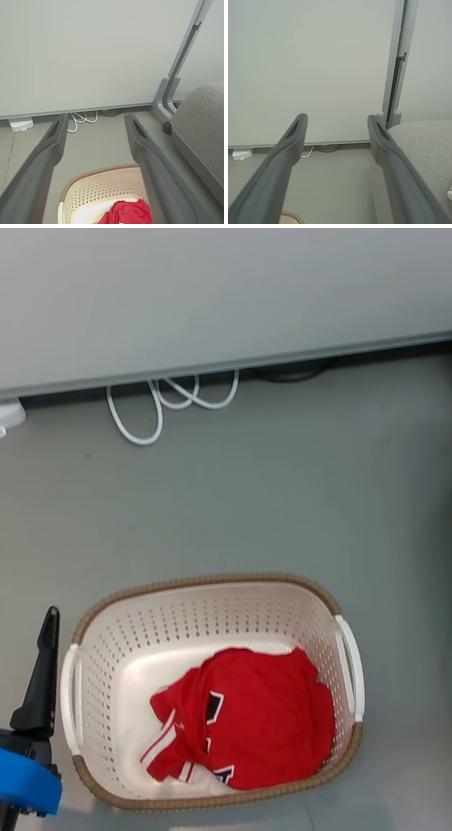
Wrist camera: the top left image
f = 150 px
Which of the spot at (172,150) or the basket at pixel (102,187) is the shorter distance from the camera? That's the basket at pixel (102,187).
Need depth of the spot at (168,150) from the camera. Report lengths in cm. Around 72.0 centimetres.
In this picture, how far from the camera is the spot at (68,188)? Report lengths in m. Around 0.361 metres.
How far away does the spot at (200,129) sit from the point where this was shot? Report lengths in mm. Its depth is about 544 millimetres.
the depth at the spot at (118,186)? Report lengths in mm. Roughly 478 millimetres from the viewpoint.
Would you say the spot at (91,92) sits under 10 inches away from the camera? no
